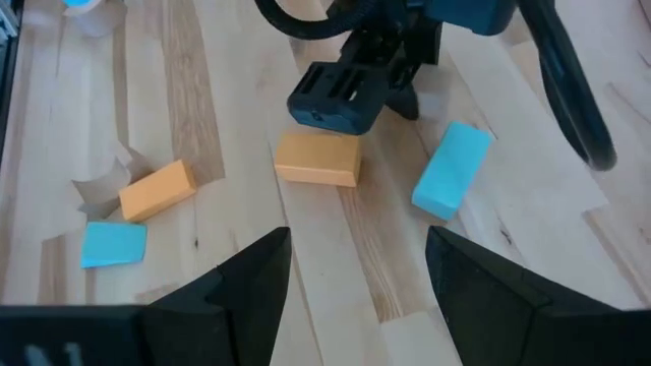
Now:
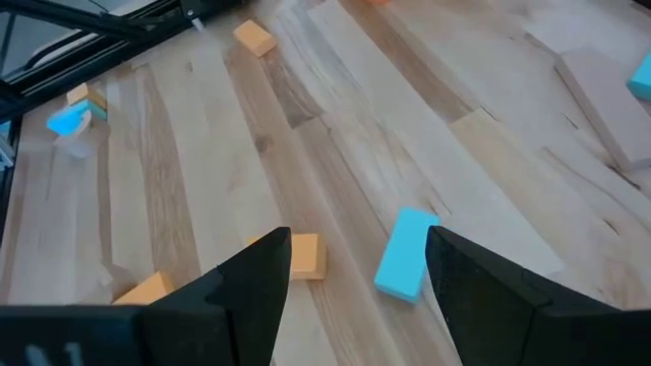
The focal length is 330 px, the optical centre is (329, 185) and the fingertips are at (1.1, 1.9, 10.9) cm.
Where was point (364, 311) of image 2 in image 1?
[394, 222]
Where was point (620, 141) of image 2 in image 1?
out of view
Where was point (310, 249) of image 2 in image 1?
[345, 162]
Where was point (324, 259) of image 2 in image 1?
[358, 171]
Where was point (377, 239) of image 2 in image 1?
[417, 158]
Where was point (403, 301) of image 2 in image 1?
[436, 217]
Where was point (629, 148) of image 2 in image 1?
out of view
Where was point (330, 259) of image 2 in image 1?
[363, 170]
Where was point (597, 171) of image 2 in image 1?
out of view
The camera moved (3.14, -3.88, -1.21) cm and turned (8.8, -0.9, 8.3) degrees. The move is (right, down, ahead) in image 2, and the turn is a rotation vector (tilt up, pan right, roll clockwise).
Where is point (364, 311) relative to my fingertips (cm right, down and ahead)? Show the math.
In image 1: (394, 222)
Lens distortion: small
Without the rotation = (394, 222) rotated by (-8.8, 0.9, -8.3) degrees = (410, 264)
Parallax in y = 264 − 311 = -47 px
Pixels from centre = 264 − 185 = 79 px
Depth = (focal length × move down − pixels from centre × move ahead) ÷ parallax = (330 × (-3.88) − 79 × (-1.21)) ÷ (-47) = (-1280.4 − (-95.59)) ÷ (-47) = -1184.81 ÷ (-47) = 25.2 cm
Right of the camera = (x − centre x) × depth ÷ focal length = (364 − 329) × 25.2 ÷ 330 = 2.7 cm
Down from the camera = (y − centre y) × depth ÷ focal length = (311 − 185) × 25.2 ÷ 330 = 9.6 cm
From the fingertips = (right, down, depth) − fingertips = (2.7, 9.6, 25.2) − (1.1, 1.9, 10.9) = (1.6, 7.7, 14.3) cm
Between the fingers? no
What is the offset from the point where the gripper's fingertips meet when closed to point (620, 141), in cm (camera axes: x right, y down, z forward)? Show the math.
In image 1: out of view, so can't triangulate
Estimated depth ≈ 25.3 cm
Right of the camera ≈ 22.7 cm
Down from the camera ≈ -3.4 cm
From the fingertips = (right, down, depth) − fingertips = (22.7, -3.4, 25.3) − (1.1, 1.9, 10.9) = (21.6, -5.3, 14.4) cm
Between the fingers? no
